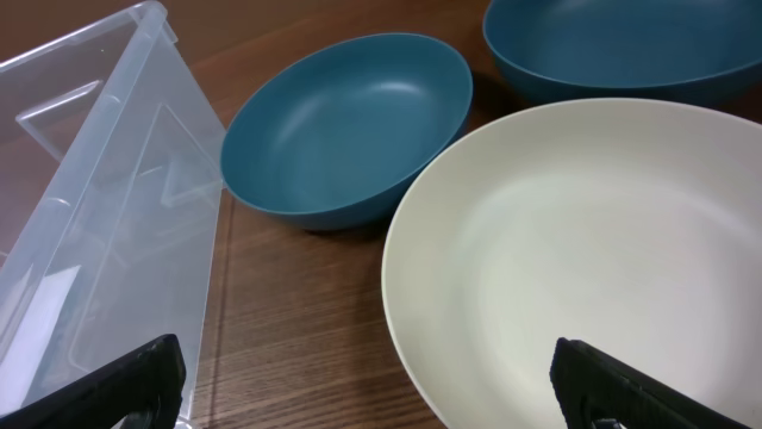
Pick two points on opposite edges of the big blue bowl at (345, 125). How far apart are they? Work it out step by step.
Real size ≈ 19.1 cm
Edges: (270, 212), (425, 36)
Size in pixels = √((425 − 270)² + (212 − 36)²) = 235 px
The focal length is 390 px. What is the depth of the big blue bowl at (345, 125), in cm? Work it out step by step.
Distance from the camera = focal length × real size ÷ size in pixels = 390 × 19.1 ÷ 235 = 31.7 cm
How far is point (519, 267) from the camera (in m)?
0.223
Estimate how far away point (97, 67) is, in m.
0.337
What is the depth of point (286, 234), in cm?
30.0
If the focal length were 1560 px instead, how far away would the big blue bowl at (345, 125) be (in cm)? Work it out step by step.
Distance from the camera = focal length × real size ÷ size in pixels = 1560 × 19.1 ÷ 235 = 126.8 cm
